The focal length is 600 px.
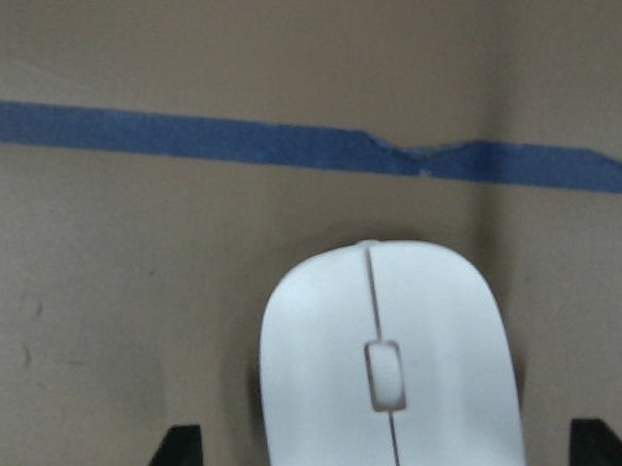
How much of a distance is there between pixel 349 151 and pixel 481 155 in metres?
0.031

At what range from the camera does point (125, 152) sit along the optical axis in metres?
0.147

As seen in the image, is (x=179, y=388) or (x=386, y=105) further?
(x=179, y=388)

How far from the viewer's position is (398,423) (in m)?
0.133

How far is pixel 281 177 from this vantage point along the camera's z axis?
0.146 m

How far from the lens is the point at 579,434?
13.8 cm

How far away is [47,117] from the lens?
0.481 ft

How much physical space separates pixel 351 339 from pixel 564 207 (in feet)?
0.200

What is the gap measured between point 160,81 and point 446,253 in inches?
3.07

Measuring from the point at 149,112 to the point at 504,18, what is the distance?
0.086 meters

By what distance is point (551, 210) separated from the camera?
143 millimetres

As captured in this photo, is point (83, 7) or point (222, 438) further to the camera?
point (222, 438)

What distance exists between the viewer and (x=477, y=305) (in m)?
0.132

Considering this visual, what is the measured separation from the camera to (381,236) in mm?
147

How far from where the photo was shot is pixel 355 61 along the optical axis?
0.139 meters

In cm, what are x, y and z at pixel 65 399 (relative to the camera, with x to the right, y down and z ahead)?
(-6.5, 4.4, 16.3)

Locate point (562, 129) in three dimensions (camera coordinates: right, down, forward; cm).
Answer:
(6.0, -2.5, 13.8)

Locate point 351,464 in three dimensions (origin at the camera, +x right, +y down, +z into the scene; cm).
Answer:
(0.9, 5.2, 13.6)

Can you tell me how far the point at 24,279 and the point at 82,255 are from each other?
0.017 meters

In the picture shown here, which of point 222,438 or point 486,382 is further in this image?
point 222,438

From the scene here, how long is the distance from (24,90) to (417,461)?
0.413 ft
